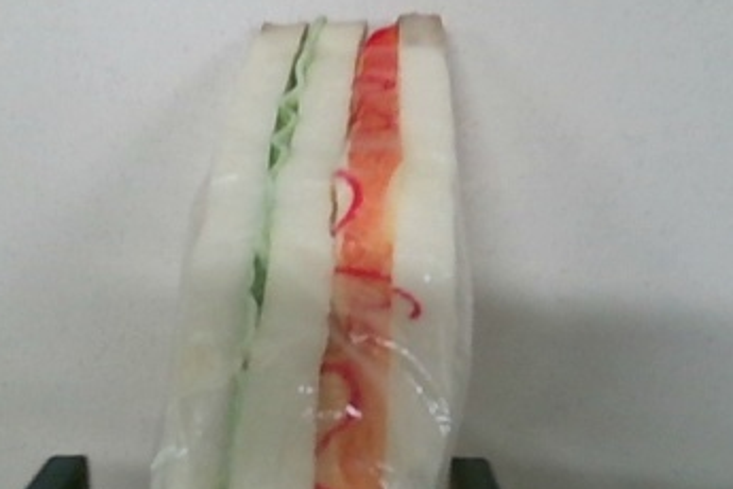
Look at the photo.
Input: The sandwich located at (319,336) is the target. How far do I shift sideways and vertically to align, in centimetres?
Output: Approximately 0.9 centimeters right and 3.6 centimeters up.
